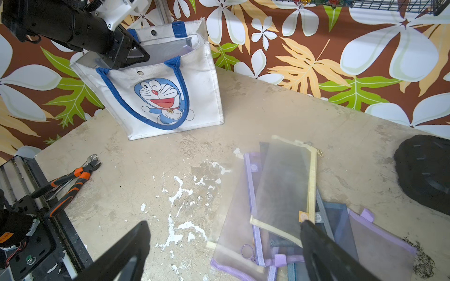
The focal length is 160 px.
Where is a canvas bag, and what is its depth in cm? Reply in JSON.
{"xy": [202, 97], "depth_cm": 44.3}
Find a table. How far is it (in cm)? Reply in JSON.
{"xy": [268, 109], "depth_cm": 53.7}
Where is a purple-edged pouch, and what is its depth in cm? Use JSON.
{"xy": [234, 219], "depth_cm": 34.4}
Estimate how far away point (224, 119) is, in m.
0.53
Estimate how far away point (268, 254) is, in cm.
29.3
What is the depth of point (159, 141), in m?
0.50
